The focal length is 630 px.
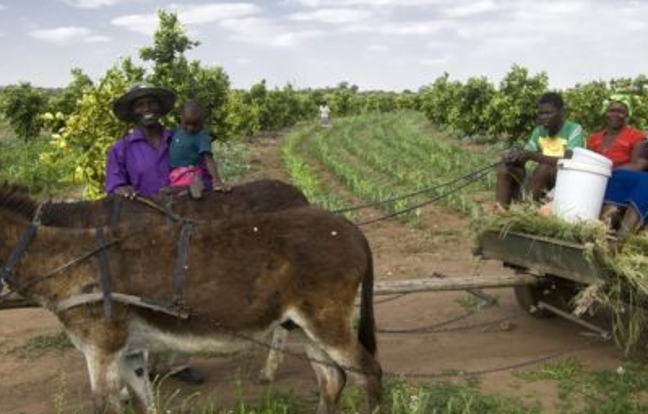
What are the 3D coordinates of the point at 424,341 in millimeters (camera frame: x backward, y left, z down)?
(-6571, -1042, 1390)

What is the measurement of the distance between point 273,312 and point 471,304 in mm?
4187

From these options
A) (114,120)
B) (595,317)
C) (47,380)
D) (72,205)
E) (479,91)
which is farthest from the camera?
(479,91)

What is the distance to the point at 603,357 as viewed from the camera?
5.87m

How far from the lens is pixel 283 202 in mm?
5629

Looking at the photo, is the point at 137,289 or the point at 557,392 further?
the point at 557,392

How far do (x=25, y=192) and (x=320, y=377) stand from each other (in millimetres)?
2284

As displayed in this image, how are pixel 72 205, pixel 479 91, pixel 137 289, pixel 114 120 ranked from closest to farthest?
pixel 137 289 < pixel 72 205 < pixel 114 120 < pixel 479 91

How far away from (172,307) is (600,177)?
3549mm

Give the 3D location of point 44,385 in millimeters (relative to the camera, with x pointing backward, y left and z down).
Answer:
(-5670, 2458, 1570)

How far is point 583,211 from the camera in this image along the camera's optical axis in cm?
524

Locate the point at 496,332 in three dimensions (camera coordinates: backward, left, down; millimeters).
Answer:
(-6696, -1819, 1317)

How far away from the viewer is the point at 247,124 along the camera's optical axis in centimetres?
2743

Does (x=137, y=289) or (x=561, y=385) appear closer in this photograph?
(x=137, y=289)

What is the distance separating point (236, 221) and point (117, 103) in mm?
2312

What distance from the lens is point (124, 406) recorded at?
4696 millimetres

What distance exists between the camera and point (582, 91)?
21541mm

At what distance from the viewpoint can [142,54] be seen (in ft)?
36.5

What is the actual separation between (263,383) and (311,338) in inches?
66.8

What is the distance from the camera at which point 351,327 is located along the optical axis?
13.6ft

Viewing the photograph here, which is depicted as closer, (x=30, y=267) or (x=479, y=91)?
(x=30, y=267)

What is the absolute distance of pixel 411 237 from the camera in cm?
1117

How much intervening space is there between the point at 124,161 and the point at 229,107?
947 cm
